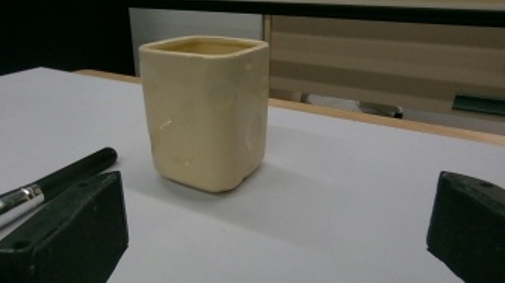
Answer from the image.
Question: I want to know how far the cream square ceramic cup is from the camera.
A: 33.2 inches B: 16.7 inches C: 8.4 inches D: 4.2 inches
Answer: C

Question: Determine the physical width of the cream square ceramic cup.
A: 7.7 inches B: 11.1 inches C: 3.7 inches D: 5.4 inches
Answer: C

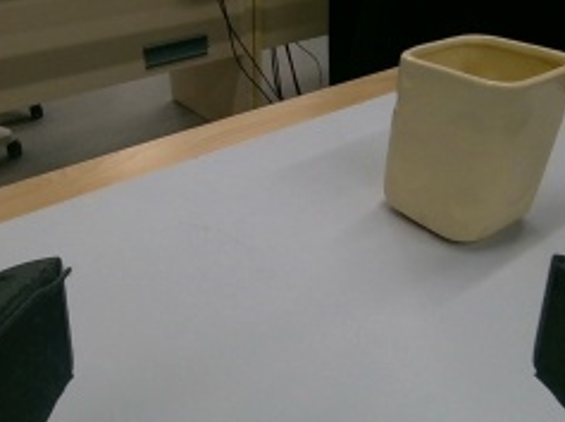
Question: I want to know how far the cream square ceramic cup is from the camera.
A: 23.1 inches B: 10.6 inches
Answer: B

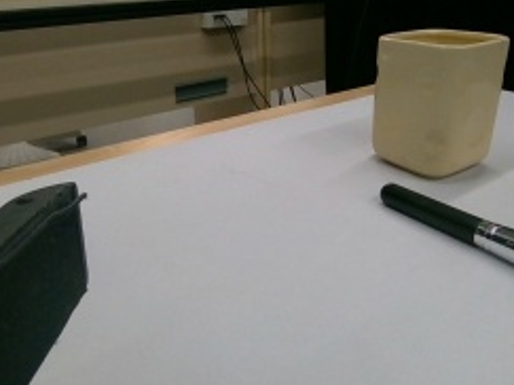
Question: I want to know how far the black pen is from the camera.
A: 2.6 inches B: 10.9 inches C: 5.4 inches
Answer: B

